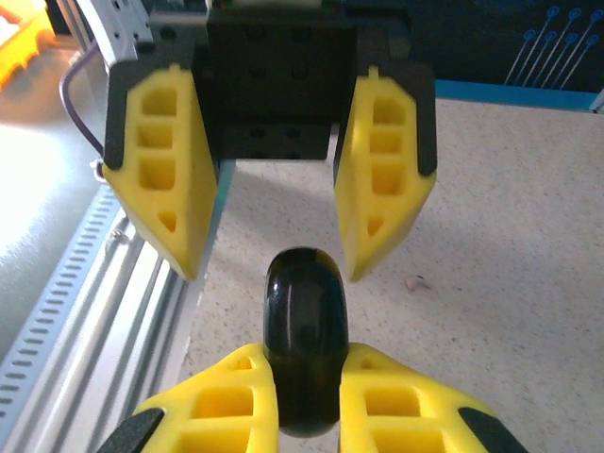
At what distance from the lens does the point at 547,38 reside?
2.153 feet

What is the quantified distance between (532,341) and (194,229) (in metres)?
0.419

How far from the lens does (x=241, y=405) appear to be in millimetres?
71

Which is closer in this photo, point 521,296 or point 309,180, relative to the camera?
point 521,296

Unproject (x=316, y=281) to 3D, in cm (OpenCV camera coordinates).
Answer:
(0.3, 1.2, 8.7)

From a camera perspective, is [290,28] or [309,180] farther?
[309,180]

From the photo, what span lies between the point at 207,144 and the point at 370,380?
0.095 meters

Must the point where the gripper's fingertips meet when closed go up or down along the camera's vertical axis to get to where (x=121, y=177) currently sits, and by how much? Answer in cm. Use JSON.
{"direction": "up", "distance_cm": 5.0}

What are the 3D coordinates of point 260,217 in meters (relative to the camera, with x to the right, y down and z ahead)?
(-0.056, -0.017, 0.482)

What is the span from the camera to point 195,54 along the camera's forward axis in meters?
0.122

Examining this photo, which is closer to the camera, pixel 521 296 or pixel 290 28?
pixel 290 28

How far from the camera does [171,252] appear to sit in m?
0.106

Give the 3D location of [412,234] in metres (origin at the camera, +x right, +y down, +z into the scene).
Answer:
(0.142, 0.005, 0.478)

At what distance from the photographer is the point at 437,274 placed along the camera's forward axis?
44.3 cm

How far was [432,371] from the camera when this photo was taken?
1.223ft

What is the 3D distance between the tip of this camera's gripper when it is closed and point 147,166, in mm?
75

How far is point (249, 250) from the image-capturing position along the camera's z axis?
45.0 cm

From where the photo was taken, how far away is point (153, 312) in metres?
0.398

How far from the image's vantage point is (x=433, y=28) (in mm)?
659

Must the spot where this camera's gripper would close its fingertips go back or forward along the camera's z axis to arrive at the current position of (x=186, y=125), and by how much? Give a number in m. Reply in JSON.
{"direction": "forward", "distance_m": 0.019}

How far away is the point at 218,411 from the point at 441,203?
0.495m

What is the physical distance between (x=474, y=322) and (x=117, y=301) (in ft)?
1.293

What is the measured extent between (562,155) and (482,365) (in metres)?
0.410

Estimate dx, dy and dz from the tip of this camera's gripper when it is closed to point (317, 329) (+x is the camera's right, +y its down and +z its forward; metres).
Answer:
(0.002, -0.013, -0.012)

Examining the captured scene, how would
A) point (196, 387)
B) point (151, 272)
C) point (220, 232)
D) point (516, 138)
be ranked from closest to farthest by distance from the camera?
point (196, 387), point (151, 272), point (220, 232), point (516, 138)

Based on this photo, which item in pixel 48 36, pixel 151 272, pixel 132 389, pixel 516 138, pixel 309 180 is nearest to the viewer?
pixel 132 389

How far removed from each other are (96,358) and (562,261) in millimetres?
551
